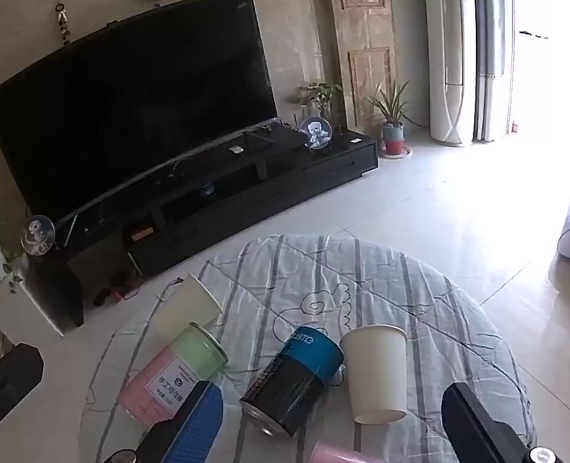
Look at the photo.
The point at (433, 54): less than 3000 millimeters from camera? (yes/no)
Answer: Yes.
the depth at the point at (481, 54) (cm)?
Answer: 215.0 centimeters.
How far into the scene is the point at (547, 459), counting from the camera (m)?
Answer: 0.053 meters.
